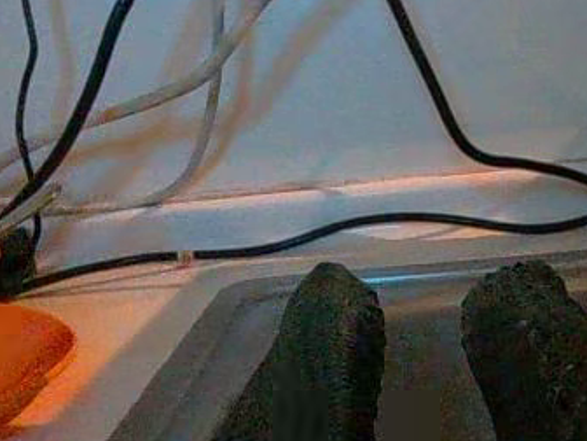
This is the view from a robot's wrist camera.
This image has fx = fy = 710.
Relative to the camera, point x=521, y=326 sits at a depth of 82 millimeters.
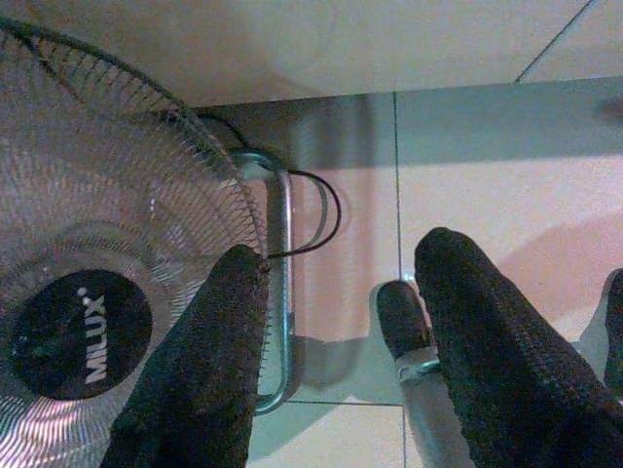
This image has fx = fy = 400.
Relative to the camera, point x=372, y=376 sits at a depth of 597 millimeters.
